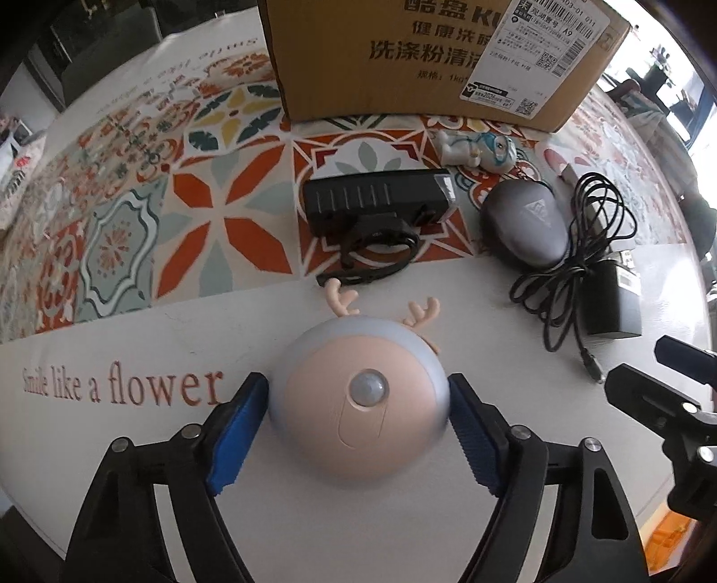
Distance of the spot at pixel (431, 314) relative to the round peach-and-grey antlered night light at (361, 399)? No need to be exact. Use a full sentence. The vector from the round peach-and-grey antlered night light at (361, 399) to the spot at pixel (431, 314) has a length of 49 millimetres.
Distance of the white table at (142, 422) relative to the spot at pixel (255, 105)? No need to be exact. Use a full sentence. The vector from the spot at pixel (255, 105) to the white table at (142, 422) has a length of 235 millimetres.
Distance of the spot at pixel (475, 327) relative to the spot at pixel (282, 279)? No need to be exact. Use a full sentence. The vector from the spot at pixel (282, 279) to the spot at pixel (475, 327) has a length of 99 millimetres.
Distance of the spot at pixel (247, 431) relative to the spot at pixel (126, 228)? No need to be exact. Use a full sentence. The vector from the spot at pixel (126, 228) to the spot at pixel (247, 431) has a length of 167 millimetres.
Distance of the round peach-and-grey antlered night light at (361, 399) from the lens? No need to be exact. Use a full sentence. The distance between the lens and the round peach-and-grey antlered night light at (361, 399) is 88 millimetres.
